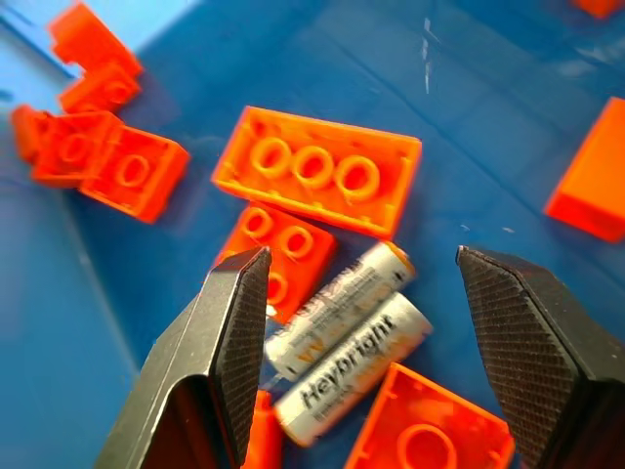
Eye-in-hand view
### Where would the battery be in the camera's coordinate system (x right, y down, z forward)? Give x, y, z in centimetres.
(0.4, 4.7, 11.0)

